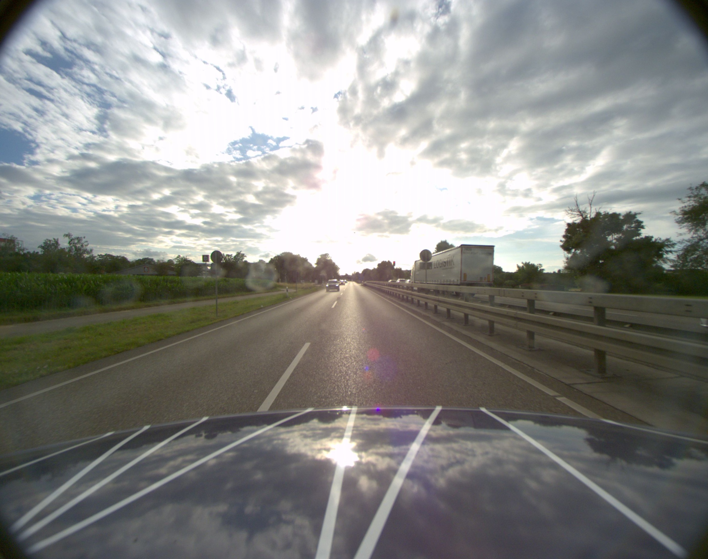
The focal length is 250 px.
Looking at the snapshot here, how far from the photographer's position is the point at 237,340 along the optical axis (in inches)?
285

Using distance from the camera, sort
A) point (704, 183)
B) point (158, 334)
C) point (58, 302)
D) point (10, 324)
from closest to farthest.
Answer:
1. point (158, 334)
2. point (10, 324)
3. point (58, 302)
4. point (704, 183)

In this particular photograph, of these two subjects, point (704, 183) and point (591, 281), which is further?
point (591, 281)

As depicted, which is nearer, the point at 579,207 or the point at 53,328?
the point at 53,328

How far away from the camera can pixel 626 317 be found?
3.08 metres

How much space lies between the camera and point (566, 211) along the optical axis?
19.3 meters

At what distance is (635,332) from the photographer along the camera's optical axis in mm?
7169

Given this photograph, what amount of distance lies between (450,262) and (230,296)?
74.1 feet

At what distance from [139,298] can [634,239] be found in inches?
1349

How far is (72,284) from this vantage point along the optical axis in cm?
1341

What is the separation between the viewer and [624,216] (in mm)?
17742

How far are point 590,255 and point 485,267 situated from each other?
7.89 meters

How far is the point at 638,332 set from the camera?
281 inches

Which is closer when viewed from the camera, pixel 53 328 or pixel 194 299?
pixel 53 328

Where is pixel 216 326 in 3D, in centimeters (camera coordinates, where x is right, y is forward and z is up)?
(-548, 984, -174)

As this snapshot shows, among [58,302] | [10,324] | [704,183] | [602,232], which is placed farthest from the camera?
[602,232]

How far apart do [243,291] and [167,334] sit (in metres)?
25.8

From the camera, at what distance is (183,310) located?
590 inches

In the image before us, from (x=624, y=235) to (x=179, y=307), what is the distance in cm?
3141

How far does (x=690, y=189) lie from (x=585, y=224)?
526 centimetres

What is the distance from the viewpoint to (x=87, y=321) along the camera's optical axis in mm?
11657

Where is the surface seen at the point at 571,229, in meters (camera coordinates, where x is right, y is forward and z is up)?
(17.54, 20.15, 4.24)

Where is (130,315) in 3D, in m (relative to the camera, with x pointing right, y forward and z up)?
(-12.32, 13.66, -1.81)
